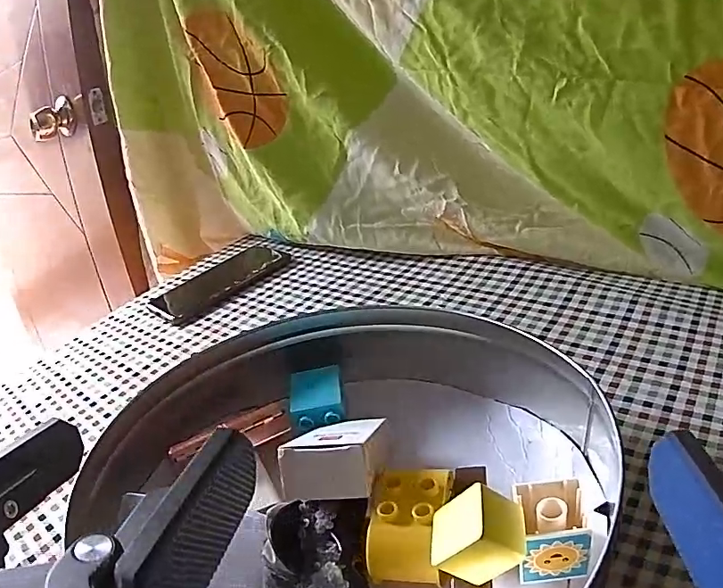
Q: What's the depth of the round tin seen at <587, 409> in this frame?
[1] 10.7 centimeters
[2] 16.8 centimeters
[3] 26.3 centimeters
[4] 41.2 centimeters
A: 3
Q: Is the yellow cube seen at <479, 534> more in the foreground than point <98, 501>?
[1] Yes
[2] No
A: 1
Q: Point <58, 267> — depth?
[1] 98.6 centimeters
[2] 22.4 centimeters
[3] 47.0 centimeters
A: 1
